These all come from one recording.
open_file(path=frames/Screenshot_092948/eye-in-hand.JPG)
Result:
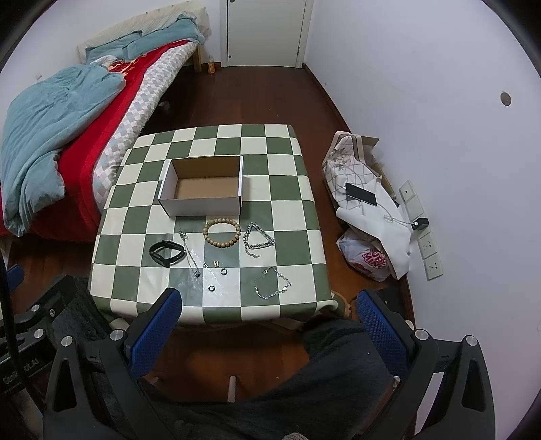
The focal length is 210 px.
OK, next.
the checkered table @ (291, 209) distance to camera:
49.5cm.
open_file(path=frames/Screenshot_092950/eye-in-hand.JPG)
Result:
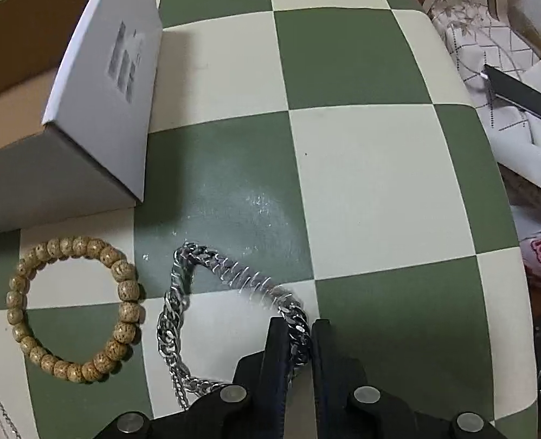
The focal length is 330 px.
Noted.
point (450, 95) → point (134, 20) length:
16.7cm.
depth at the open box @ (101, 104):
10.7cm.
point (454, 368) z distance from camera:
11.7cm.
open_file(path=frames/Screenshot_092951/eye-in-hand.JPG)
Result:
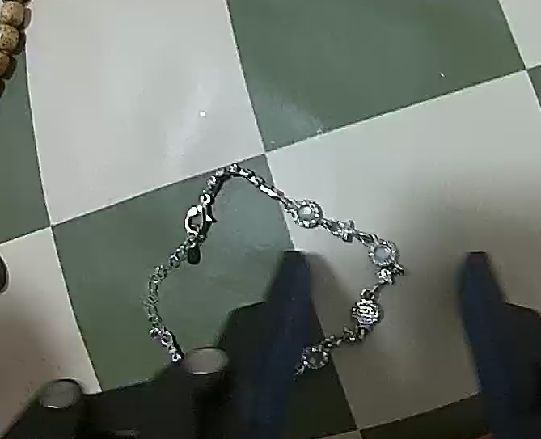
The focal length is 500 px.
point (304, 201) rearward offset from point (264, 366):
4.6cm.
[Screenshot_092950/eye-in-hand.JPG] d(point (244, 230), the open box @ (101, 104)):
7.7cm.
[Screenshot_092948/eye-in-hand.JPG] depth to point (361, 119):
109.6cm.
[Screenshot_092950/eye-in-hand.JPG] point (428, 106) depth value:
15.3cm.
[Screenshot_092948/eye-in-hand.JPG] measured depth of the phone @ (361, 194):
84.5cm.
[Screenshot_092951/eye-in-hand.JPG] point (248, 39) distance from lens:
13.6cm.
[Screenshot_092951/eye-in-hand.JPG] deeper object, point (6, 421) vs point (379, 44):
Point (6, 421).
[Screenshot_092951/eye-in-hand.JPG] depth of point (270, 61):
13.5cm.
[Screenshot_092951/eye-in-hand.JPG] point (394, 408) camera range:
12.9cm.
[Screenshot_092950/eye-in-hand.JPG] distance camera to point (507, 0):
46.1cm.
